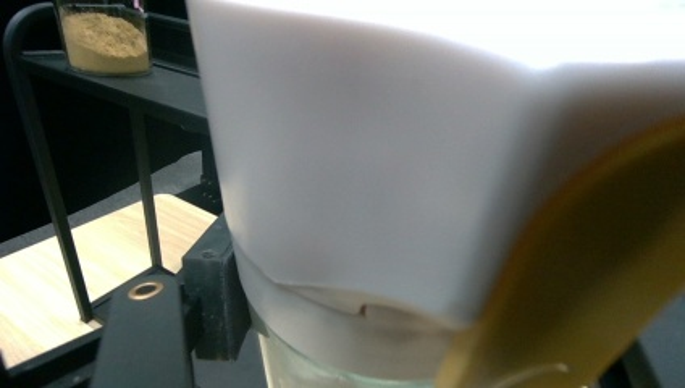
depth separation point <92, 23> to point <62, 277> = 14 cm.
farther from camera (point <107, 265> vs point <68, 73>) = Point <107, 265>.
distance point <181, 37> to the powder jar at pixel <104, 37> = 9 cm.
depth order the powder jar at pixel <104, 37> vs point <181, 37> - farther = Point <181, 37>.
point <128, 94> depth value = 26 cm.
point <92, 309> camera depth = 37 cm.
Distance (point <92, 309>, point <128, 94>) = 25 cm.
